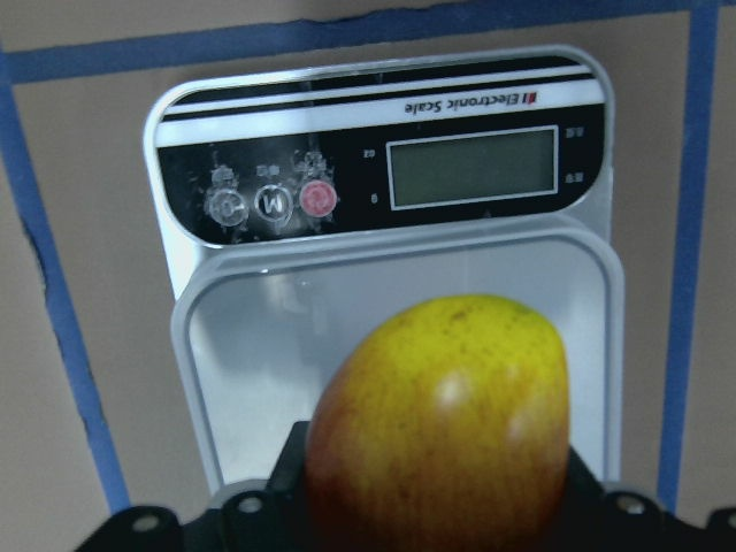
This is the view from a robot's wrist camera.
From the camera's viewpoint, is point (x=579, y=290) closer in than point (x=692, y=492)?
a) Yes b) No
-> a) Yes
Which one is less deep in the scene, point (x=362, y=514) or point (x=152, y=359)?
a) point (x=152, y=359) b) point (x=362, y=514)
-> b) point (x=362, y=514)
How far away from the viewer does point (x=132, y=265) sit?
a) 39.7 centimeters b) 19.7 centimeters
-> b) 19.7 centimeters
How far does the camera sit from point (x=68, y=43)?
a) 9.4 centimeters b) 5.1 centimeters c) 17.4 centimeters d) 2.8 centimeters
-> c) 17.4 centimeters
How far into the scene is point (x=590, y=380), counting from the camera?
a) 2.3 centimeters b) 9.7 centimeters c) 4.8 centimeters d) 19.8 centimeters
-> d) 19.8 centimeters
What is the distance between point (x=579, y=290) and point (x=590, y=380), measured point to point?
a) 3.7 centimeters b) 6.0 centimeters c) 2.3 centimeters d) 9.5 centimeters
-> a) 3.7 centimeters
